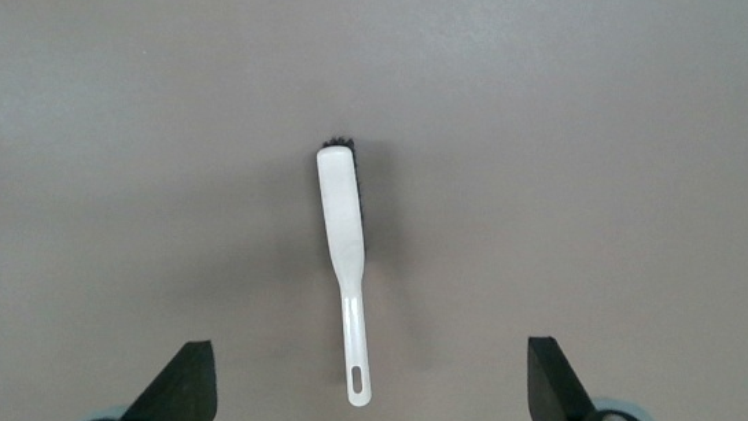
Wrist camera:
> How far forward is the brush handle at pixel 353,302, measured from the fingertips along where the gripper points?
398 mm
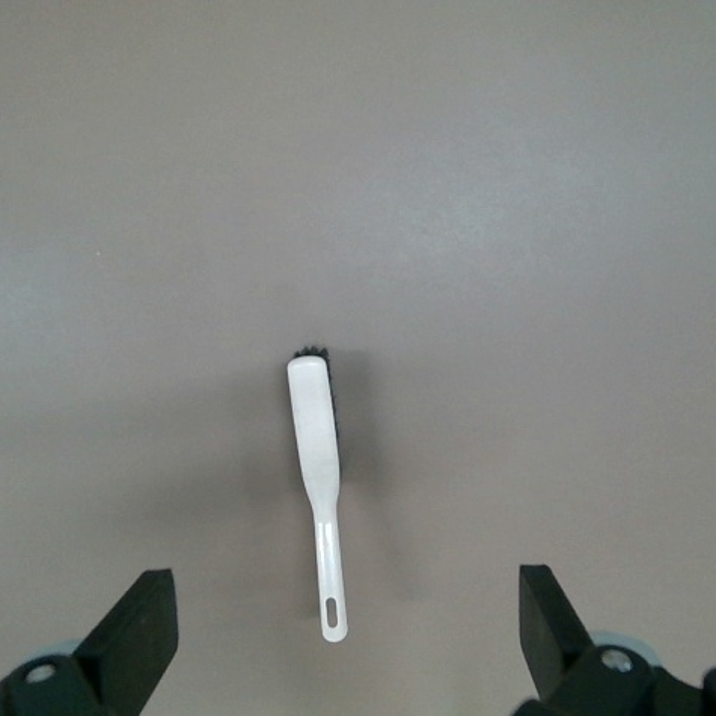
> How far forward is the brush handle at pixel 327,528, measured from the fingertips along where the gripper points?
400 mm
